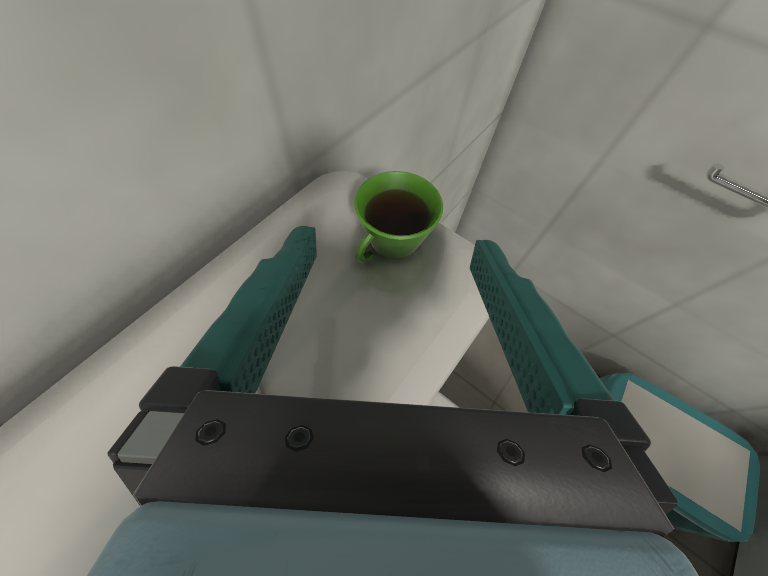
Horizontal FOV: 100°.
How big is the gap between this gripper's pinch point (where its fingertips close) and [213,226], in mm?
137

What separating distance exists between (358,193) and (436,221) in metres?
0.052

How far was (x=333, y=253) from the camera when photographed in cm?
22.5

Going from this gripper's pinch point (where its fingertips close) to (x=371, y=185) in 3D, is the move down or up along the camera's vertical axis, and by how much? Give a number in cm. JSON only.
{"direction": "up", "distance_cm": 4.6}

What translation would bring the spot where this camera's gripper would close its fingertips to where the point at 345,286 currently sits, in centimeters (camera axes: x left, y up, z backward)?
(3.1, -2.0, -4.6)

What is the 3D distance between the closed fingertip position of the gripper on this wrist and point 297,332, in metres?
0.082

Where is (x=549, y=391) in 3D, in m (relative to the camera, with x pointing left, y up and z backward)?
(-0.044, -0.027, -0.085)

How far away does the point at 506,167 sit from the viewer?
0.703m

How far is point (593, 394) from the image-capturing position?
8.1cm

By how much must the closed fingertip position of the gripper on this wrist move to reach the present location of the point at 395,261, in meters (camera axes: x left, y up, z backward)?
(-0.002, -0.002, -0.057)

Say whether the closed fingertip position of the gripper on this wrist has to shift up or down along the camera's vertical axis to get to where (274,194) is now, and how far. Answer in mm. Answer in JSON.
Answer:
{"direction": "up", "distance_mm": 53}

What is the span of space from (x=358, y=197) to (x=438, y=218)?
52 mm

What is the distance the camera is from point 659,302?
2.283 feet

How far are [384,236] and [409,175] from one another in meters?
0.053

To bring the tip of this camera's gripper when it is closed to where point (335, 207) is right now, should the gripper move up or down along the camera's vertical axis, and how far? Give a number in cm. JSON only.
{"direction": "up", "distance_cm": 4.0}

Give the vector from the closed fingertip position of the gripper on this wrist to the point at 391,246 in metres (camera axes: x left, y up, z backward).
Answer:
(0.001, 0.005, -0.035)

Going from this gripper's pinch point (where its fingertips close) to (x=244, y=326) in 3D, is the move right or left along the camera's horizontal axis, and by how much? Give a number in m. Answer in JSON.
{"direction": "left", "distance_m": 0.046}

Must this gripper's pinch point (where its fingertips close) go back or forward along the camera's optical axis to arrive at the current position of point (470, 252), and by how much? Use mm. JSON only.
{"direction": "forward", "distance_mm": 65}

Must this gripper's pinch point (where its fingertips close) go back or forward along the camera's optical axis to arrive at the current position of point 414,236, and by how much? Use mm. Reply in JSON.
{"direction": "forward", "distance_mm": 23}

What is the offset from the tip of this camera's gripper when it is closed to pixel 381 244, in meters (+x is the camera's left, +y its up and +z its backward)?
(0.007, 0.007, -0.037)
